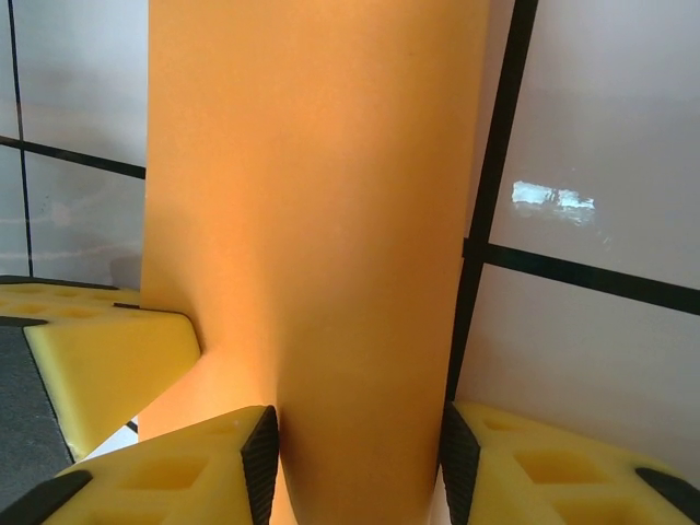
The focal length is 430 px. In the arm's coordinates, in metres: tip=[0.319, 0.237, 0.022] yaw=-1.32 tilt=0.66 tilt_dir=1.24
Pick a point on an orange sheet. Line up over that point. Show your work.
Orange sheet: at (312, 123)
Where the gripper would land: (367, 420)
Offset right in the image ≈ -0.009 m
Offset up in the image ≈ 0.064 m
Image right, in the arm's axes = (cos(yaw), sin(yaw)) = (cos(-1.32), sin(-1.32)) = (0.248, -0.969)
Image up, in the arm's axes = (-sin(yaw), cos(yaw)) = (0.969, 0.248)
Move = offset right × image right + offset up × image up = -0.009 × (0.248, -0.969) + 0.064 × (0.969, 0.248) = (0.060, 0.025) m
New position = tip + move = (0.319, 0.237) + (0.060, 0.025) = (0.379, 0.262) m
Distance to move = √(0.060² + 0.025²) = 0.065 m
Lined up to begin with (within 0.02 m)? 0.065 ≥ 0.02, so no
